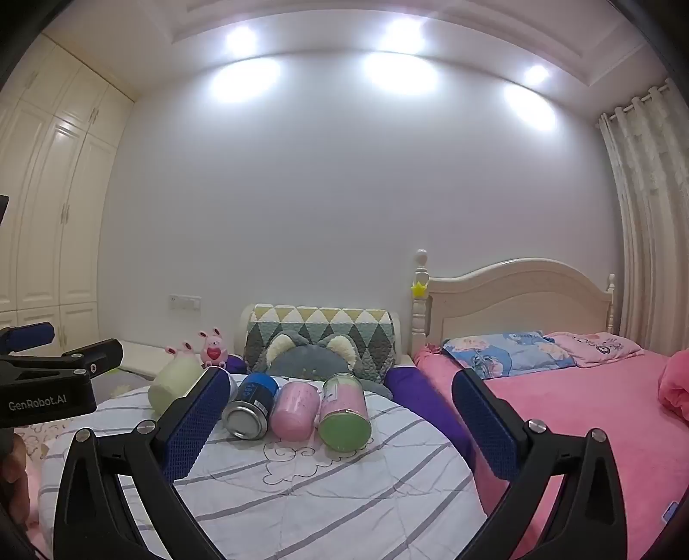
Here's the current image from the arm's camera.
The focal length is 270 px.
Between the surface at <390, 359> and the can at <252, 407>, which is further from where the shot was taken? the surface at <390, 359>
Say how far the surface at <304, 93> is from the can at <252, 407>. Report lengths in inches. 63.0 in
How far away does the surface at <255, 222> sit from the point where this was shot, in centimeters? 129.5 cm
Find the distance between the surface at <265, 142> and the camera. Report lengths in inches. 49.1 in
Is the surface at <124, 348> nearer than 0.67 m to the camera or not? no
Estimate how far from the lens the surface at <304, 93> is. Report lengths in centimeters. 121.0 cm
